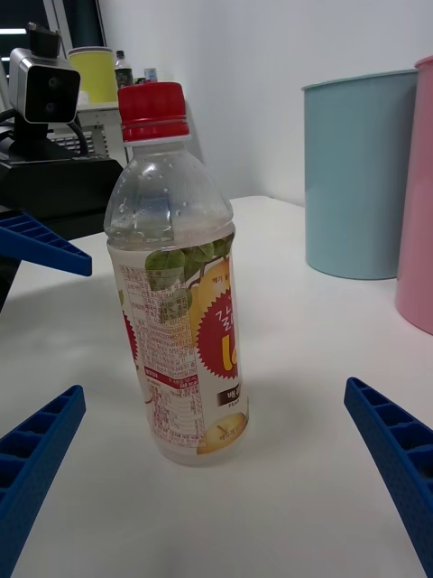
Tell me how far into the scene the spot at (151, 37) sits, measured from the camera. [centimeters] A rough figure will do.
I'd say 158 cm.
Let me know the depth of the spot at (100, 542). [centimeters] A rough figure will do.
Estimated at 18 cm.
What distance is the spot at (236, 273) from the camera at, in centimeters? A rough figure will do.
Somewhere near 49 cm.
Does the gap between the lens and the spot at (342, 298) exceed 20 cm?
yes
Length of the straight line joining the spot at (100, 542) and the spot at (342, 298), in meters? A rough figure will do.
Looks like 0.32 m.
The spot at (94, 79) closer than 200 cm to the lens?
yes
